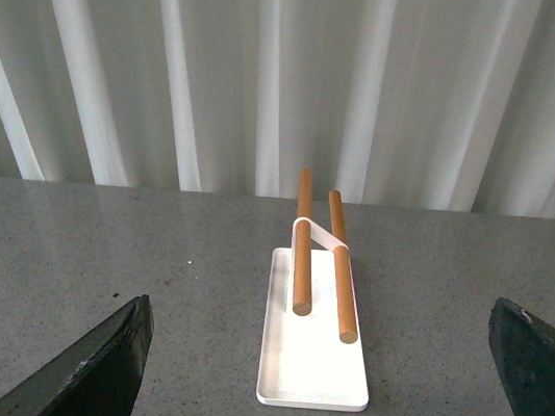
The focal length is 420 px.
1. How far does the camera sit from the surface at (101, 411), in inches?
3.0 inches
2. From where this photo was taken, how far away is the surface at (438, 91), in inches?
25.6 inches
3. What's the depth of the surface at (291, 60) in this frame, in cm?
61.4 centimeters
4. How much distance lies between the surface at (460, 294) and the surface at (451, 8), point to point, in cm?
39.4 centimeters
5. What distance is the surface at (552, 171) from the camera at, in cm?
67.0 centimeters
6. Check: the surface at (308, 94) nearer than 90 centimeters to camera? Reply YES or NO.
YES
